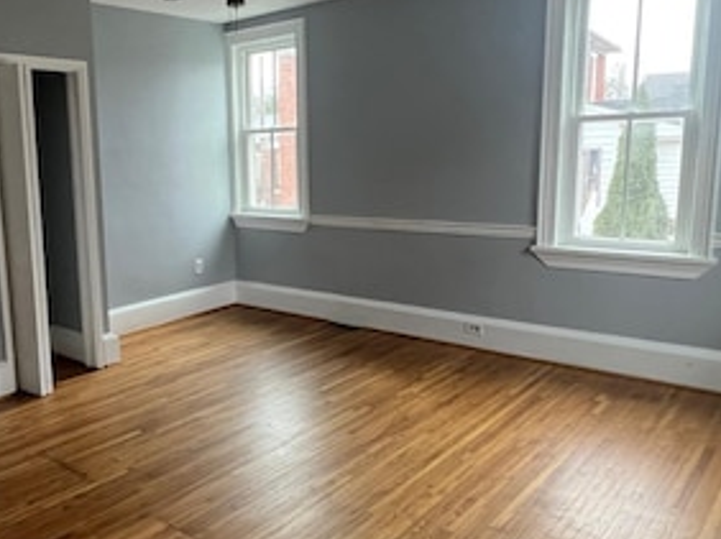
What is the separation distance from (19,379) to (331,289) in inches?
104

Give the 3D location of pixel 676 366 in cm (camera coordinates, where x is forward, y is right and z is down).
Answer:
(408, 177, 56)

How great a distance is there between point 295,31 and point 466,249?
7.53 feet

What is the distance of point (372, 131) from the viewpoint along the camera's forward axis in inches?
196

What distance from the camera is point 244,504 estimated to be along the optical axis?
102 inches

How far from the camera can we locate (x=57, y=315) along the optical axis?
436 centimetres

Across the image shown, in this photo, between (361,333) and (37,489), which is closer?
(37,489)

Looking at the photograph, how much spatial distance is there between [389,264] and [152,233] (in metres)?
2.00

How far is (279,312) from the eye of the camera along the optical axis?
5.70m

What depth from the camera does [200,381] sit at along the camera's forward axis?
3961mm

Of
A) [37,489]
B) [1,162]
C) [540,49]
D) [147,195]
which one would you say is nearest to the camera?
[37,489]

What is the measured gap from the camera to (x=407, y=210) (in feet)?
16.1

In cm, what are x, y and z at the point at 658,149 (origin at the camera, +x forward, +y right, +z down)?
(402, 166, -70)

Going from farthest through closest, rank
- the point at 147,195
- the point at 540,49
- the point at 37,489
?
1. the point at 147,195
2. the point at 540,49
3. the point at 37,489

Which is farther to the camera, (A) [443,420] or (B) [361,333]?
(B) [361,333]

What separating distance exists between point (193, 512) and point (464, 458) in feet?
4.23

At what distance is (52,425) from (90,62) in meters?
2.31

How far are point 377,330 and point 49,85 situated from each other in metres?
3.07

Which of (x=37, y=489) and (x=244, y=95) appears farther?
(x=244, y=95)

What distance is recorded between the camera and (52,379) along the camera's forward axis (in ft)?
12.3

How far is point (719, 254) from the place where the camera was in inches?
153

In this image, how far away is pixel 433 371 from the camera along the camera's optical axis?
426cm

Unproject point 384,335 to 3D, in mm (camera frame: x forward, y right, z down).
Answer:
(5071, 131, 521)
